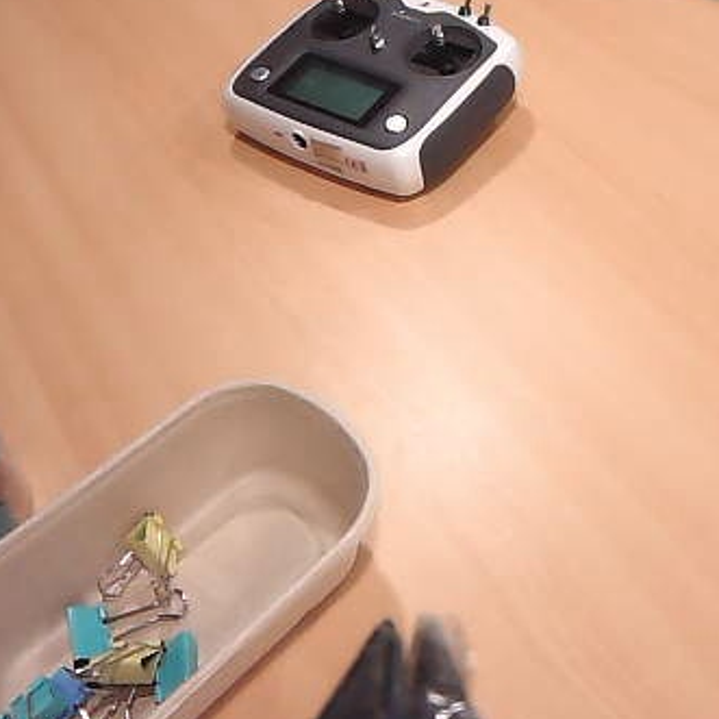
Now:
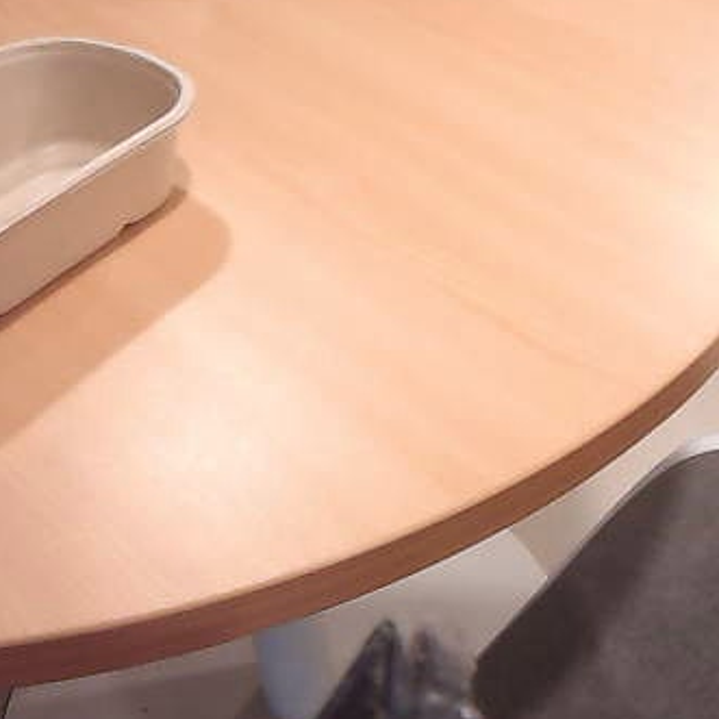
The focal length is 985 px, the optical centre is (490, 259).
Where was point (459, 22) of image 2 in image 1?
[684, 295]
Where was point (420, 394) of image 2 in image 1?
out of view
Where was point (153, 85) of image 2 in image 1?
[343, 454]
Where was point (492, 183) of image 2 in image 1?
[692, 586]
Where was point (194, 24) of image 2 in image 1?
[407, 278]
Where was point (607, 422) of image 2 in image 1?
out of view
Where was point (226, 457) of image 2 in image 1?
out of view
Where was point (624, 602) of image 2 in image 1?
out of view
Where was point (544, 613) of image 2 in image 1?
out of view
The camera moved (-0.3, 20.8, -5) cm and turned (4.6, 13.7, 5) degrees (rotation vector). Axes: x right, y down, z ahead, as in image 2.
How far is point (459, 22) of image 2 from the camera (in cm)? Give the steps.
Match in image 1: (684, 295)
Lens distortion: small
With the camera's turn undone = (684, 295) rotated by (-4.6, -13.7, -5) degrees = (452, 367)
Shift in y = 367 − 22 = 345 px
Pixels from centre = 367 − 259 = 108 px
Depth = (focal length × move down − pixels from centre × move ahead) ÷ shift = (985 × 20.8 − 108 × (-5)) ÷ 345 = (20488 − (-540)) ÷ 345 = 21028 ÷ 345 = 61.0 cm
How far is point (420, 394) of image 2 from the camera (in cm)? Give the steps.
Match in image 1: out of view, so can't triangulate
Estimated depth ≈ 36.4 cm
